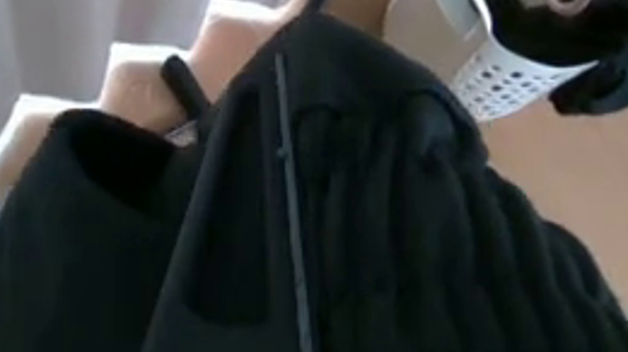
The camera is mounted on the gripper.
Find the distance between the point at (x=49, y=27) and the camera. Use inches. Somewhere near 40.7 inches.
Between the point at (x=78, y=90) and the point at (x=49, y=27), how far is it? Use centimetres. ~20.8 centimetres
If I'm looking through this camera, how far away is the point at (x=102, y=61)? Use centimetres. Roughly 119.0 centimetres from the viewpoint.
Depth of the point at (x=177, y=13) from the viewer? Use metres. About 1.240 metres.
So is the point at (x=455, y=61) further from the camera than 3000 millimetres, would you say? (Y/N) N
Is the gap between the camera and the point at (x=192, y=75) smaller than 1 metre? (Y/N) N
